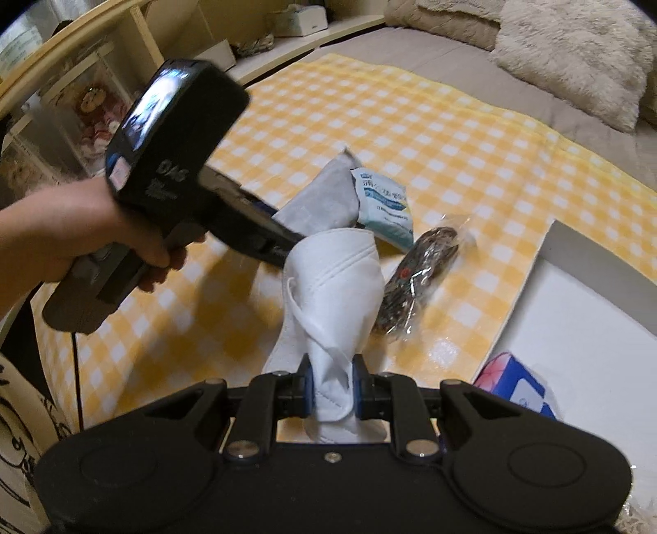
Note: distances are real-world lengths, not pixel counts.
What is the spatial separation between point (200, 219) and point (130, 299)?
20.4 cm

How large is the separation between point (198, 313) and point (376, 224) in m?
0.18

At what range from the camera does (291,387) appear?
0.10 meters

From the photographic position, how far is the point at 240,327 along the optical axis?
0.835 feet

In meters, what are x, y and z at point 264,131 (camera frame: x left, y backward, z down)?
(0.104, -0.402, -0.227)

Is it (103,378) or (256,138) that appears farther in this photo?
(256,138)

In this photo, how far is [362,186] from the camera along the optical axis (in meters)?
0.27

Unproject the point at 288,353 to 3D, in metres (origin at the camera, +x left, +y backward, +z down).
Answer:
(0.022, -0.141, 0.032)

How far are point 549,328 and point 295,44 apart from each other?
0.76 metres

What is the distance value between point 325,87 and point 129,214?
18.21 inches

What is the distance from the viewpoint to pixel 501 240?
0.27m

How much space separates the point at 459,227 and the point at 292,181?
0.19 m

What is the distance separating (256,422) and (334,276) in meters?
0.07

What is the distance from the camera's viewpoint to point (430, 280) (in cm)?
25.8

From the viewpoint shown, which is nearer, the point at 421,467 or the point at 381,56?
the point at 421,467

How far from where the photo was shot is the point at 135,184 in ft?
0.36

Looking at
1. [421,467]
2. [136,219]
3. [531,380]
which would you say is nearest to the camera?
[421,467]

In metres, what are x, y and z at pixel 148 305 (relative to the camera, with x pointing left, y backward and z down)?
(0.193, -0.274, 0.021)

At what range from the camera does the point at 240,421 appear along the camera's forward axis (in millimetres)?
66

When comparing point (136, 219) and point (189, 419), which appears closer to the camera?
point (189, 419)

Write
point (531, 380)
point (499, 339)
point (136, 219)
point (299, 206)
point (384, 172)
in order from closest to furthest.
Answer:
1. point (136, 219)
2. point (531, 380)
3. point (499, 339)
4. point (299, 206)
5. point (384, 172)

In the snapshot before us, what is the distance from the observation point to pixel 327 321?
121 mm

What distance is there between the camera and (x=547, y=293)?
22.8cm
